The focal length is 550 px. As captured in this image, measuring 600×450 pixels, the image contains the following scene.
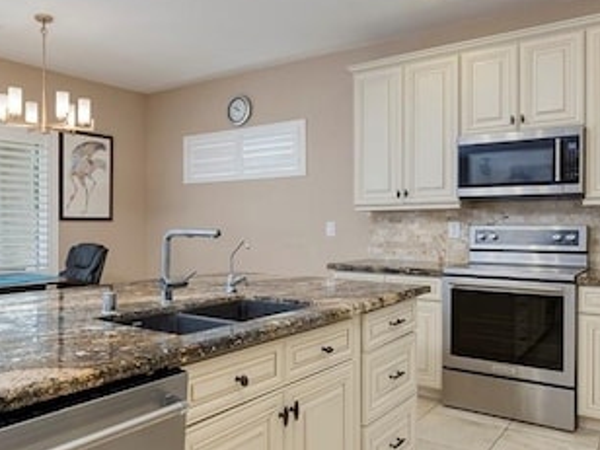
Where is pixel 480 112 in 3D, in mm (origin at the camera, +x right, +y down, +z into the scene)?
(1185, -735, 3763)

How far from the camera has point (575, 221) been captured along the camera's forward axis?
368 cm

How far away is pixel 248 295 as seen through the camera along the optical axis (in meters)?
2.34

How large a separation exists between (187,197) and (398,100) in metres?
2.62

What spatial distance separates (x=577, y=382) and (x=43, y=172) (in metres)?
4.71

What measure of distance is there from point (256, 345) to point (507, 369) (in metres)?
2.31

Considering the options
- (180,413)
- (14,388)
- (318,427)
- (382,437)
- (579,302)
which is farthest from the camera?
(579,302)

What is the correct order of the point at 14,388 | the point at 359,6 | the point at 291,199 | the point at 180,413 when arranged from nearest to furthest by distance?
the point at 14,388
the point at 180,413
the point at 359,6
the point at 291,199

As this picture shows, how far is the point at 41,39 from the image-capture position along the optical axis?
438 centimetres

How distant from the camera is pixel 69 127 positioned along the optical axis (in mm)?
3738

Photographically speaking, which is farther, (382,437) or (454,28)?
(454,28)

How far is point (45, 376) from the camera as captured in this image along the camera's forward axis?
1.08m

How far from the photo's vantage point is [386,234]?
4.50 meters

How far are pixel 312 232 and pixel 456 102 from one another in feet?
5.53

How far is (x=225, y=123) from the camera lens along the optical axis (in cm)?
550

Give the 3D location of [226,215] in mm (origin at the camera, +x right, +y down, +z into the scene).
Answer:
(-740, -83, 5478)

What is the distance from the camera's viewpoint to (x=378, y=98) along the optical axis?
165 inches

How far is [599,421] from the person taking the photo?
3178mm

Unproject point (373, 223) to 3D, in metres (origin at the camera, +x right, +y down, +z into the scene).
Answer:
(0.59, 0.00, 4.56)

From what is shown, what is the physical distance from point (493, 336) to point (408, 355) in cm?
109

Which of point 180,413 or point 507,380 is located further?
point 507,380

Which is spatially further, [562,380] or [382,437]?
[562,380]

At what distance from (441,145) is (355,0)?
112 cm
